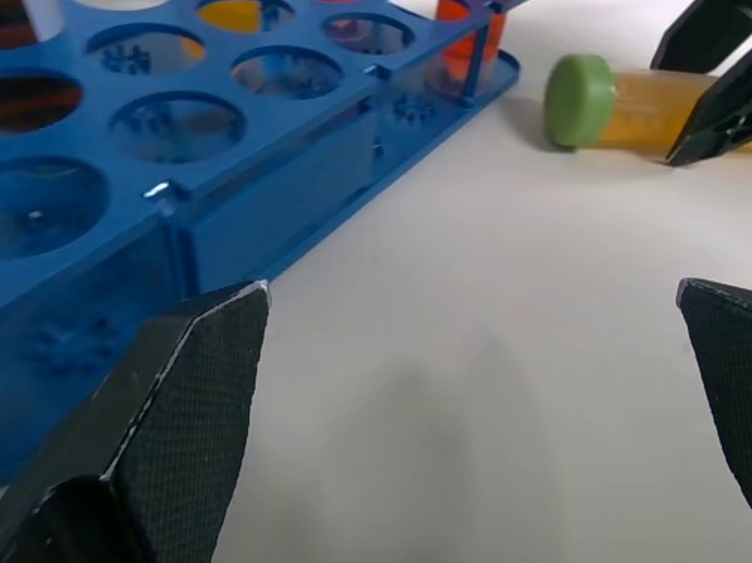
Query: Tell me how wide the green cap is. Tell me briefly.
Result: Close to 2.6 centimeters.
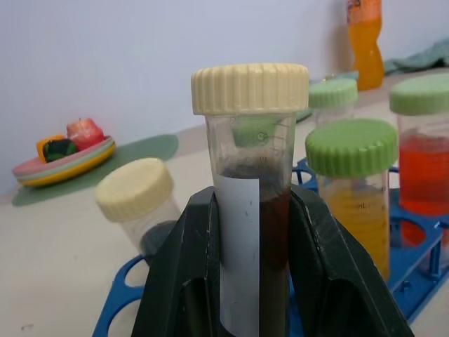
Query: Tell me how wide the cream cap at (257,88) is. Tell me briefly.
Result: Close to 1.2 centimeters.
